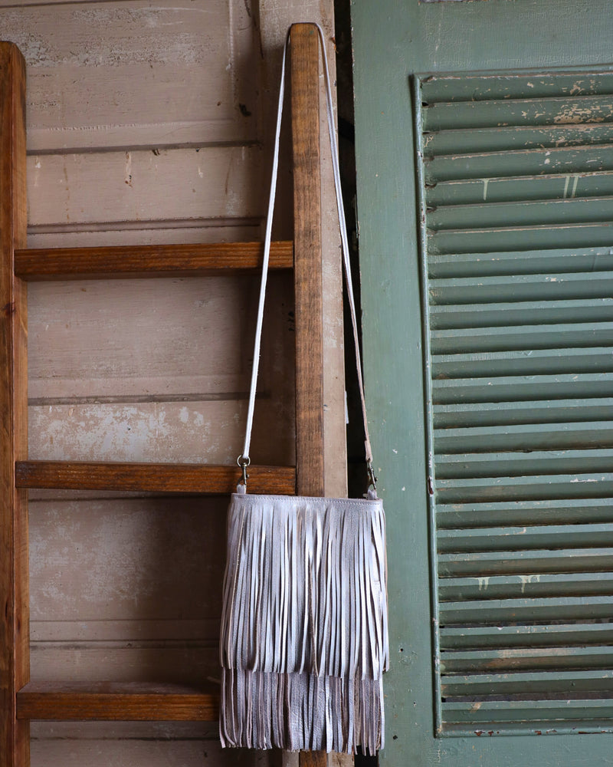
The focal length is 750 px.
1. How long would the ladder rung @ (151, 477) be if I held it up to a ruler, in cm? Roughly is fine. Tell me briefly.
around 36 cm
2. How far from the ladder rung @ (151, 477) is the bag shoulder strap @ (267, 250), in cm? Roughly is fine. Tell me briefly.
I'd say 33 cm.
